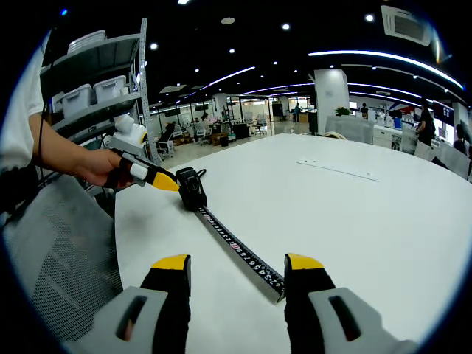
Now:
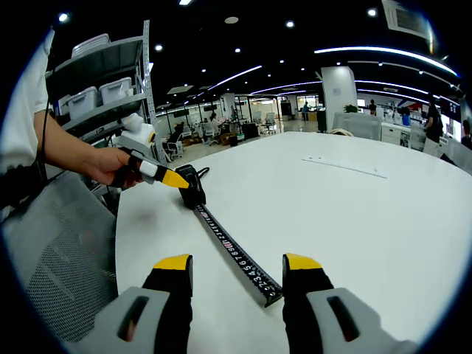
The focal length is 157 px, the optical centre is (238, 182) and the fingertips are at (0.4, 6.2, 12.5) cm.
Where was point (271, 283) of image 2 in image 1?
[281, 280]
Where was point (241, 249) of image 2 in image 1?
[249, 250]
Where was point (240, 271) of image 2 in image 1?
[251, 270]
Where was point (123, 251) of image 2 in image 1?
[124, 252]
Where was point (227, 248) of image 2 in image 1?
[235, 250]
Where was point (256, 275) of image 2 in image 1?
[266, 273]
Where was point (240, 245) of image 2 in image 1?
[247, 246]
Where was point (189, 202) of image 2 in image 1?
[190, 204]
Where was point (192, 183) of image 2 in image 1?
[194, 186]
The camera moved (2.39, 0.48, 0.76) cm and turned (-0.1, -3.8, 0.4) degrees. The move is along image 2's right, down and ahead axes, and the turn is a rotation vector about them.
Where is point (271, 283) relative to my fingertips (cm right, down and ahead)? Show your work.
Match in image 1: (281, 280)
Lens distortion: too large to triangulate
Depth ~ 13.3 cm
Right of the camera ~ 3.4 cm
Down from the camera ~ 10.3 cm
Offset = (right, down, depth) - fingertips = (3.4, 10.3, 13.3) - (0.4, 6.2, 12.5) = (3.0, 4.1, 0.8) cm
Between the fingers? no
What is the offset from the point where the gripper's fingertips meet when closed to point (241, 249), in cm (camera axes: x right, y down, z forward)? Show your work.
Match in image 1: (249, 250)
Lens distortion: small
Corrected for the turn = (249, 250) rotated by (0.1, 3.8, -0.4) degrees = (260, 250)
Shift in x = 260 - 241 = 19 px
Pixels from centre = 260 - 238 = 22 px
Depth = (focal length * move right - pixels from centre * move ahead) / shift = (157 * 2.39 - 22 * 0.76) / 19 = (375.23 - 16.72) / 19 = 358.51 / 19 = 18.9 cm
Right of the camera ~ 0.4 cm
Down from the camera ~ 8.6 cm
Offset = (right, down, depth) - fingertips = (0.4, 8.6, 18.9) - (0.4, 6.2, 12.5) = (0.0, 2.4, 6.4) cm
Between the fingers? no
